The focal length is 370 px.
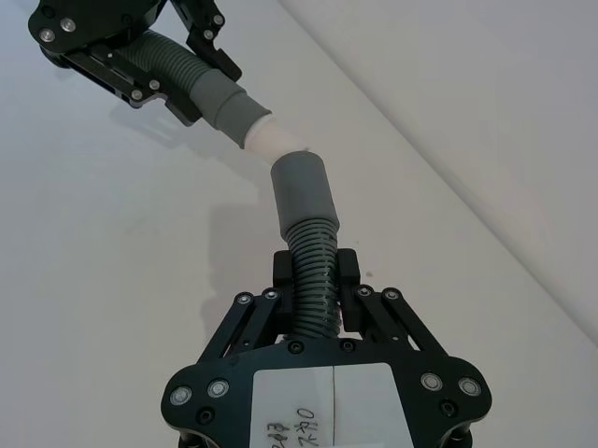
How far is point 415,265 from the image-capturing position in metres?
0.281

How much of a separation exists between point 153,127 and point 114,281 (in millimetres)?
128

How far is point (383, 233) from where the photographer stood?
288 mm

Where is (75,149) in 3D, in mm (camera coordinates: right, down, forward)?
(-160, -53, 258)

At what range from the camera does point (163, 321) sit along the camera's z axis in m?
0.213

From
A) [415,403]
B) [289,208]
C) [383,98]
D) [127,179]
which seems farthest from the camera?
[383,98]

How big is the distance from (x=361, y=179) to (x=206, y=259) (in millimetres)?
145

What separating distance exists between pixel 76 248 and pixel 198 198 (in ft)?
0.269

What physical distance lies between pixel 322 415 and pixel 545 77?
1.022 ft

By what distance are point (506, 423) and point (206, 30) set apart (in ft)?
0.966

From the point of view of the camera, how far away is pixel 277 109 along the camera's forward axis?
1.054 feet

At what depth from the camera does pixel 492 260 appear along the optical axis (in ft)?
1.001

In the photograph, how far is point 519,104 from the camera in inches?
12.00

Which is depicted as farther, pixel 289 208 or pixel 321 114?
pixel 321 114

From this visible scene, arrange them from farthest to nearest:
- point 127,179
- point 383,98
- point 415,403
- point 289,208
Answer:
1. point 383,98
2. point 127,179
3. point 289,208
4. point 415,403

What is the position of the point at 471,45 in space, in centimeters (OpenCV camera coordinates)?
(14.7, -15.4, 31.4)

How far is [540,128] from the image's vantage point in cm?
30.0

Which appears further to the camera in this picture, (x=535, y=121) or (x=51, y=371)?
(x=535, y=121)

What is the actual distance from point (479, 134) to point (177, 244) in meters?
0.286

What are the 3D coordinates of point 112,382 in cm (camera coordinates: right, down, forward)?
(-10.0, 8.4, 19.3)

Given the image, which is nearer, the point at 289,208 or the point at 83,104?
the point at 289,208

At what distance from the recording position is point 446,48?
330 mm

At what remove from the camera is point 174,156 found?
0.274 metres
